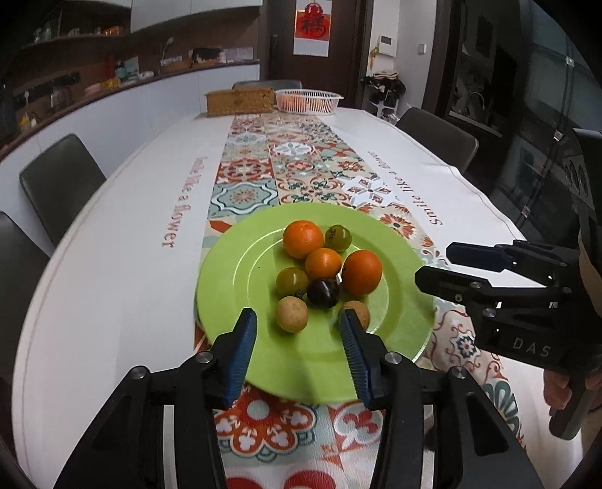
Determine the distance from the dark plum at (323, 293) to the woven box at (239, 101). Answer in mm. Roughly is fine. Just the number. 818
Say how far the white basket at (309, 101) is from the tan round fruit at (292, 314). Answer in mm. Roughly is fine. Just the number. 821
I'd like the distance from the camera to the tan round fruit at (292, 314). Answer in mm. Roughly is fine. Just the number. 164
Quick check: how far is the large orange at (362, 272) from the green plate at (263, 354) in mm? Roughly is fine. Just the number. 97
Is the gap between the camera and the green plate at (263, 354) smaller than 400 millimetres? yes
